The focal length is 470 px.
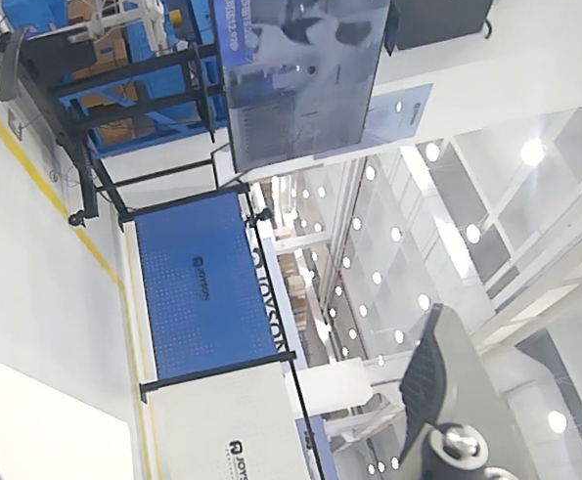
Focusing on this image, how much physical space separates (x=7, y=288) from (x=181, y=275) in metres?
1.883

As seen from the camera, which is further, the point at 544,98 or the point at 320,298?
the point at 320,298

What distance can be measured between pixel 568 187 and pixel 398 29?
255.2 centimetres

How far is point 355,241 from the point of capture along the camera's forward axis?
22.691ft

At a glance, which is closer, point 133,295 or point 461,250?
point 133,295

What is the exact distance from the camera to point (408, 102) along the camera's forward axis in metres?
3.575

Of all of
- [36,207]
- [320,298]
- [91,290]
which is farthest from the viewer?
[320,298]

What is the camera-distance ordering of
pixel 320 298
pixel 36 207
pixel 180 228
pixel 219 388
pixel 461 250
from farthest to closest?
pixel 320 298
pixel 461 250
pixel 180 228
pixel 219 388
pixel 36 207

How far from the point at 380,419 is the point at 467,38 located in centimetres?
521.0

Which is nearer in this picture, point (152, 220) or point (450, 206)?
point (152, 220)

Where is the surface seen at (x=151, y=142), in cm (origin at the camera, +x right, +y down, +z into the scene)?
(-95.5, -67.7, 319.3)

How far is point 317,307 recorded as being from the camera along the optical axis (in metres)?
6.599

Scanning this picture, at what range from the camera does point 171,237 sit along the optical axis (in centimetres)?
366.2

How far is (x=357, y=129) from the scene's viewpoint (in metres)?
2.979

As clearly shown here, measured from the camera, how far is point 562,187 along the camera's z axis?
4.845m

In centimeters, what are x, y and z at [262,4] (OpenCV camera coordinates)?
(-12.6, -101.5, 212.8)

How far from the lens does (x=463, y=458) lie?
8.0cm

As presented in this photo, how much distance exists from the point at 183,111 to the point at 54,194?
1.020 meters

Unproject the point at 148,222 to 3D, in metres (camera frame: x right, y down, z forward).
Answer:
(-1.155, -0.152, 3.734)

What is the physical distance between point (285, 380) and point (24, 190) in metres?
2.040

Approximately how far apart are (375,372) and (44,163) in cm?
495.5

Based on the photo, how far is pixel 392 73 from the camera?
3.379 m

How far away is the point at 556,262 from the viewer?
5.009 meters
